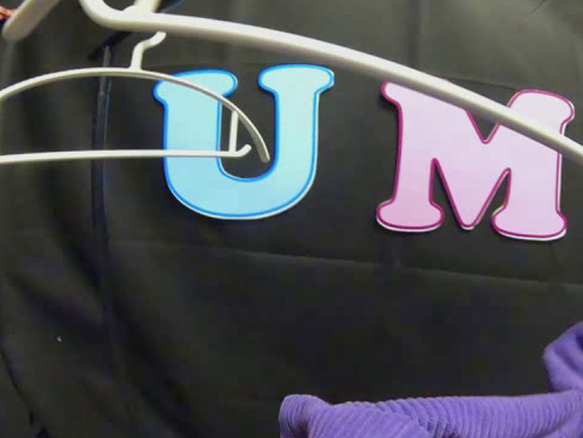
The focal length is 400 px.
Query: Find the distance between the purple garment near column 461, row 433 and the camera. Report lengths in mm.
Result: around 116 millimeters
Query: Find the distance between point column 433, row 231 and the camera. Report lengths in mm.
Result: around 612 millimeters
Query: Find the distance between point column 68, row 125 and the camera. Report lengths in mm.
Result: around 738 millimeters
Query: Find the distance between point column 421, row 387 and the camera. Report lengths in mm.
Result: around 648 millimeters
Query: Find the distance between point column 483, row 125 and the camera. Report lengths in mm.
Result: around 569 millimeters
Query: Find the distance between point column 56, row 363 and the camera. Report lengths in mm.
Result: around 798 millimeters
